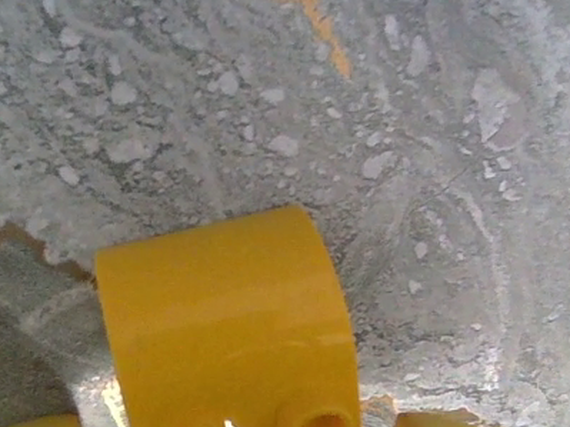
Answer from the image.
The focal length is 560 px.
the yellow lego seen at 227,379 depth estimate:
3 in
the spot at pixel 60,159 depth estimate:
3 in
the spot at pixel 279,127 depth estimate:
3 in
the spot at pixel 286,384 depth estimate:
3 in
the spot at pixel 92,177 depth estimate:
3 in
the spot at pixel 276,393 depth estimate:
3 in
